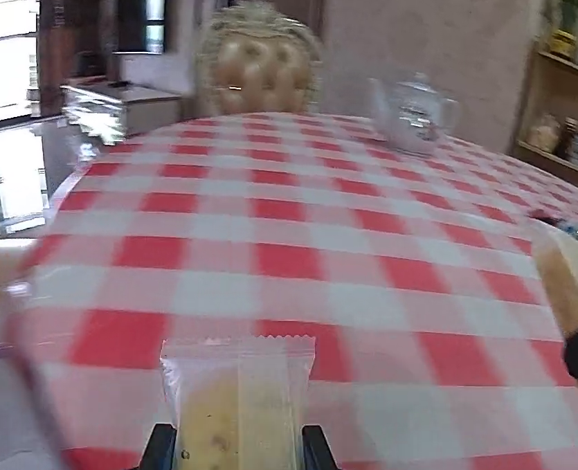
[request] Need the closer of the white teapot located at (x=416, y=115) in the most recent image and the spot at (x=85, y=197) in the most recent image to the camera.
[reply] the spot at (x=85, y=197) in the most recent image
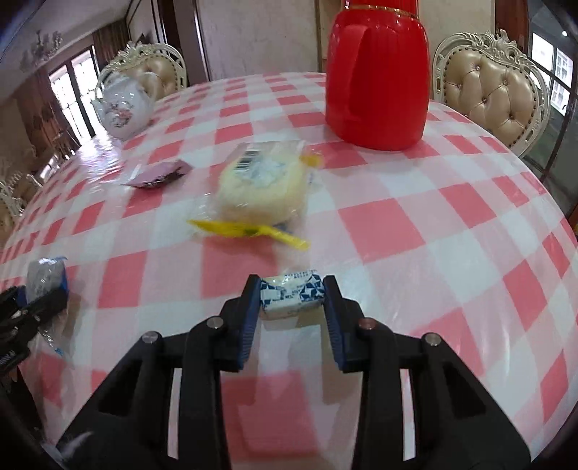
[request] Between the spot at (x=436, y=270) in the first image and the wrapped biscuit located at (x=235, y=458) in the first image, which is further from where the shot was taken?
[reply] the spot at (x=436, y=270) in the first image
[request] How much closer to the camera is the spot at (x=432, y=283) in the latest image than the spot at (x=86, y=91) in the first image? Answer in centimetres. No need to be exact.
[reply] 341 centimeters
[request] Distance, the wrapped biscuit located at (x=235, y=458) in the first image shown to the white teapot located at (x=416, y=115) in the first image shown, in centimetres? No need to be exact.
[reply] roughly 81 centimeters
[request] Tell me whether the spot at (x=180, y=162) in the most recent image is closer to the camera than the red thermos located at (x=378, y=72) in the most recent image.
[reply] no
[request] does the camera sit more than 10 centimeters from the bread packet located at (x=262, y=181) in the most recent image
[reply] yes
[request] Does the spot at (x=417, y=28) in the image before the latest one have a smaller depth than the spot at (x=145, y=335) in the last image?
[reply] no
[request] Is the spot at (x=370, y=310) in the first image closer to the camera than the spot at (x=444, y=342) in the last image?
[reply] no
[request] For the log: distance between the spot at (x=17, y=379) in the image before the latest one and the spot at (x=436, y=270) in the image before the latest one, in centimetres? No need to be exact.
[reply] roughly 35 centimeters
